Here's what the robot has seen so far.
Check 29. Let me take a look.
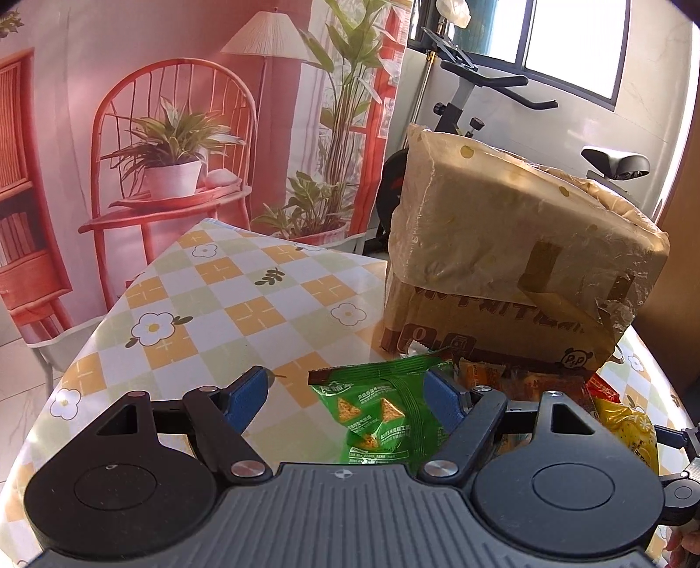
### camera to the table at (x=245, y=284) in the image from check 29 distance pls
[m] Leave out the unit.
0.415

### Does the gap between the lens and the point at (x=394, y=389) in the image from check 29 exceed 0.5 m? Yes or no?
no

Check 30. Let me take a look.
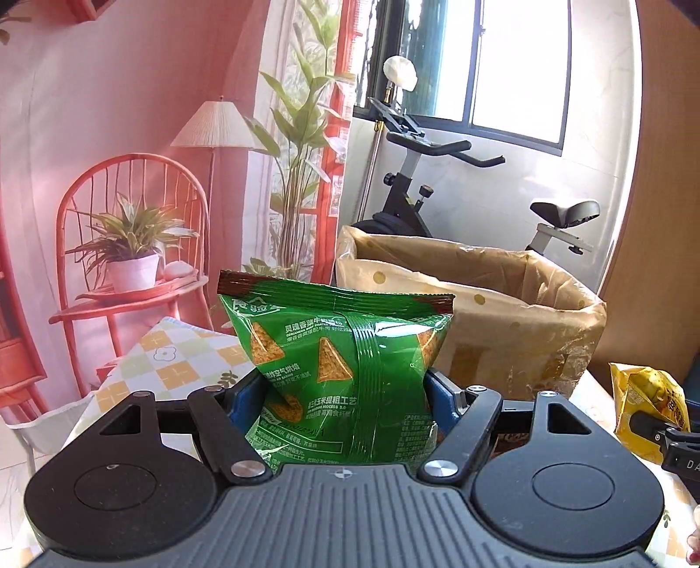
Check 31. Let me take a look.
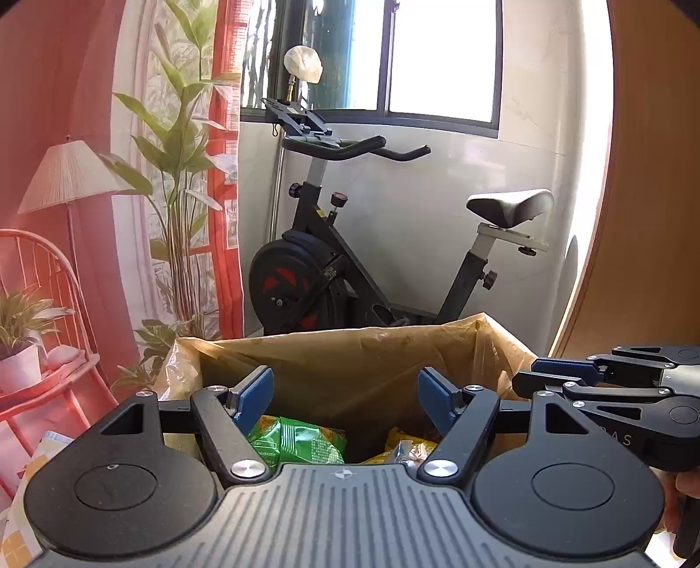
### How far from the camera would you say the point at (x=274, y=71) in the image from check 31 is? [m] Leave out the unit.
1.286

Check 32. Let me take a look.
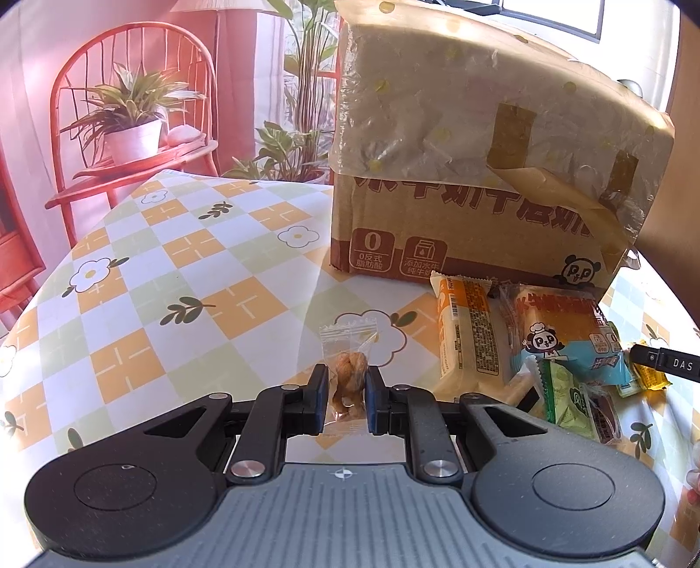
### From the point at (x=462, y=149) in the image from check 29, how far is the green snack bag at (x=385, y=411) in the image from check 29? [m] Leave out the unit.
0.201

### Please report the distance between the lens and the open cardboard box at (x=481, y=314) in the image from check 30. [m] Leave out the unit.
0.261

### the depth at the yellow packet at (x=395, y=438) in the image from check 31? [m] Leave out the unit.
0.304

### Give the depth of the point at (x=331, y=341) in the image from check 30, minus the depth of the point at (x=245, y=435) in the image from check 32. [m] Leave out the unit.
0.050

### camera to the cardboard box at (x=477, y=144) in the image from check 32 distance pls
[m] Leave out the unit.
0.194

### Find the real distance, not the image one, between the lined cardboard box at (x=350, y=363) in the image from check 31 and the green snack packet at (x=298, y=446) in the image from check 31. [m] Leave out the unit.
0.110

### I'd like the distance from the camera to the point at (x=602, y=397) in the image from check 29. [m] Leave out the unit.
0.308

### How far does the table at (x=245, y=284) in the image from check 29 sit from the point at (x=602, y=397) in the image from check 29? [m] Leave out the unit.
0.497

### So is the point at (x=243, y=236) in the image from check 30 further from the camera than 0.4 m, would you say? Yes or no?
yes

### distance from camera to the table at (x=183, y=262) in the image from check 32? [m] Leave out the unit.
0.294

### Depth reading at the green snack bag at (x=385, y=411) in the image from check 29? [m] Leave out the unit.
0.213

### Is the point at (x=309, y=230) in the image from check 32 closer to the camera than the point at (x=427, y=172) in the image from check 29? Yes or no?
no

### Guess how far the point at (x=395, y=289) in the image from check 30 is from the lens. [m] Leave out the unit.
0.263

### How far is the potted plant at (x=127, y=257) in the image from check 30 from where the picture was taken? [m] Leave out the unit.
0.642

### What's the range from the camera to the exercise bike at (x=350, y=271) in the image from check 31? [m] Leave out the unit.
1.059

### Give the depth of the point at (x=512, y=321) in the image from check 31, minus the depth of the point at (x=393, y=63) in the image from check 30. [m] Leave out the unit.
-0.277

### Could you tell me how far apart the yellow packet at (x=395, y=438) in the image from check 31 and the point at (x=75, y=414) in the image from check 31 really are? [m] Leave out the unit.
0.738

